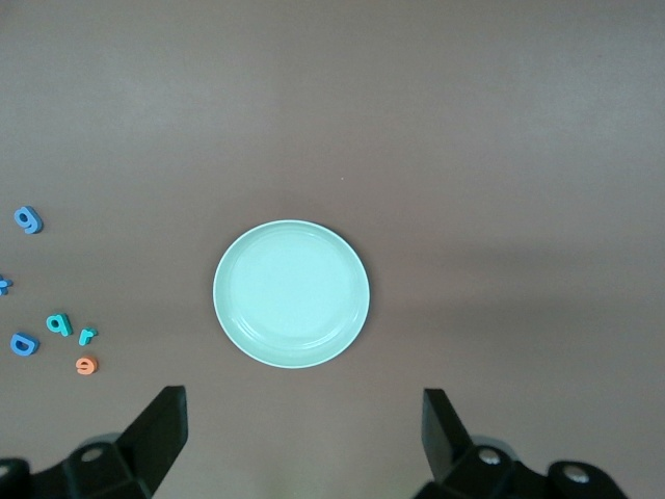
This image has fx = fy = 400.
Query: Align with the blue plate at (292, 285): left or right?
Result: left
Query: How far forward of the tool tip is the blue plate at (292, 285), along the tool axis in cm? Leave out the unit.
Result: 36.6
